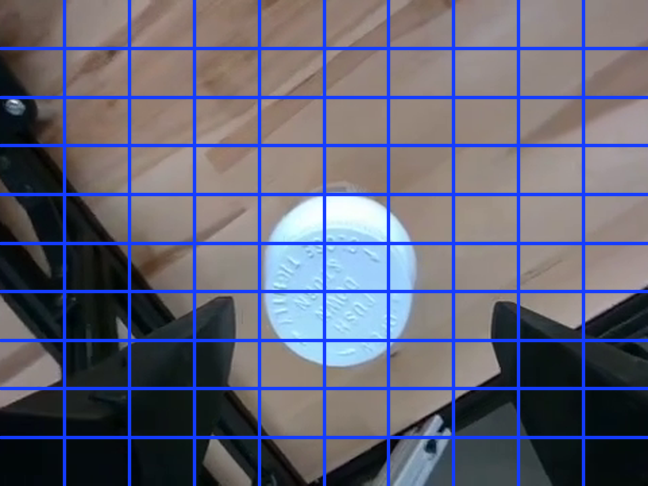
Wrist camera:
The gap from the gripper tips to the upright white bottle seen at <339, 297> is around 4.0 cm.
